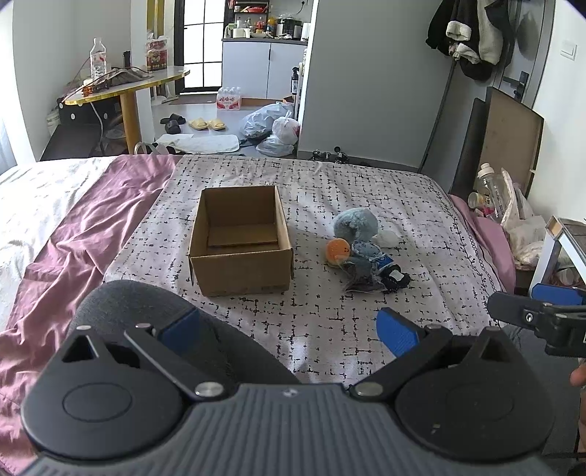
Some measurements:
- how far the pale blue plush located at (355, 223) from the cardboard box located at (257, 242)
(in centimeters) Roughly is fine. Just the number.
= 19
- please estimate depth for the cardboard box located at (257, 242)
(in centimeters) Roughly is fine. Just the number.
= 52
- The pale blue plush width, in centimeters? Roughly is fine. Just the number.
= 6
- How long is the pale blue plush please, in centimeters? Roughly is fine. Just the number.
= 9
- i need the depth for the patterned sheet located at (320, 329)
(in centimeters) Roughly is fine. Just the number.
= 41
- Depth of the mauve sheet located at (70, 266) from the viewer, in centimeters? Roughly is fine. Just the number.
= 42
